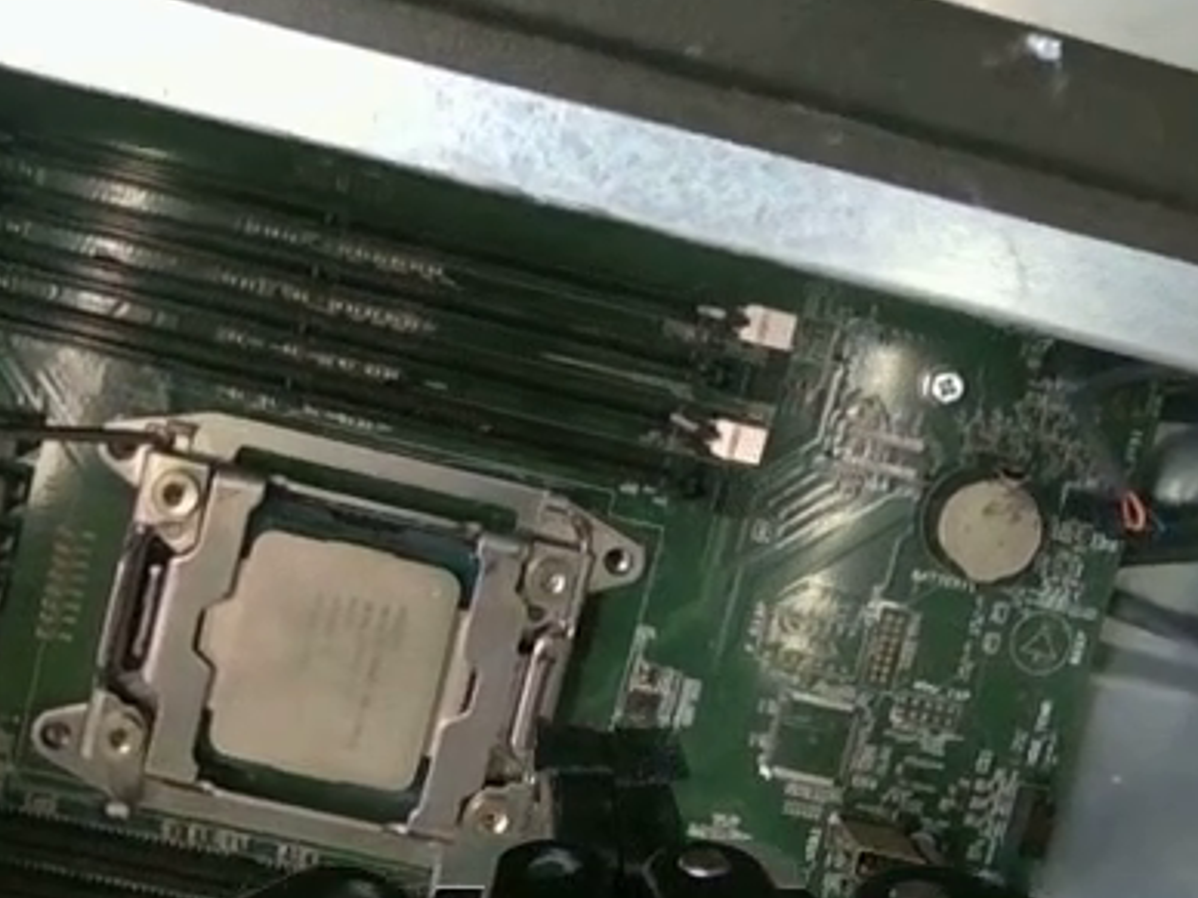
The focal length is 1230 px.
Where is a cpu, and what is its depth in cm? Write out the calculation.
Location: (331, 649)
Opposite edges: (201, 629), (440, 689)
Apparent size = √((440 − 201)² + (689 − 629)²) = 246 px
Physical size ≈ 4.5 cm
Distance = focal length × physical size / apparent size = 1230 × 4.5 / 246 = 22.5 cm
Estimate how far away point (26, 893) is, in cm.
22.8
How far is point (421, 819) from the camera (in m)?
0.228
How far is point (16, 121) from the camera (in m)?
0.220
